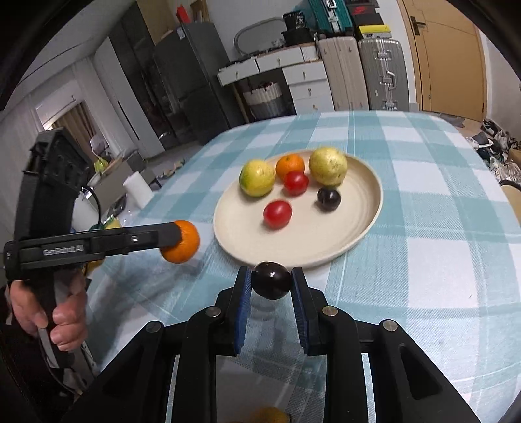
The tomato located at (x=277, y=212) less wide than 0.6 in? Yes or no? no
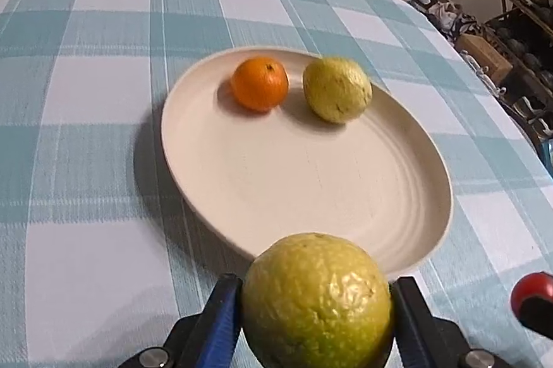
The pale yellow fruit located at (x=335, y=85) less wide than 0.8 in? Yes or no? no
